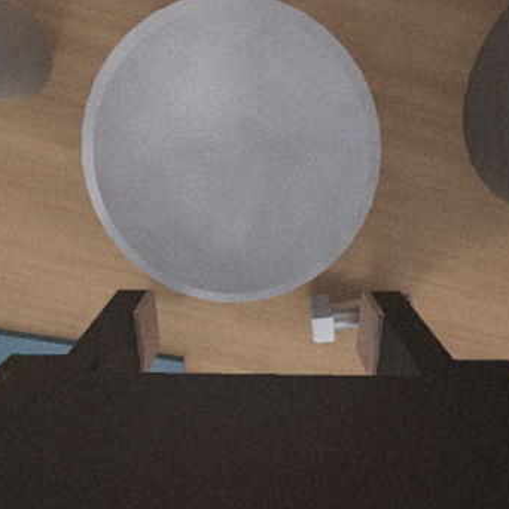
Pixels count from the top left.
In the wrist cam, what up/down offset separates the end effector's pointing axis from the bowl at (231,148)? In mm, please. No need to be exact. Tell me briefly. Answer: Target offset 51 mm up.
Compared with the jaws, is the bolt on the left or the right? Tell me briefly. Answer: From what I can see, right.
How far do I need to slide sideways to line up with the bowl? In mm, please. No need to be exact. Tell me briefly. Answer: I'd say 8 mm to the left.
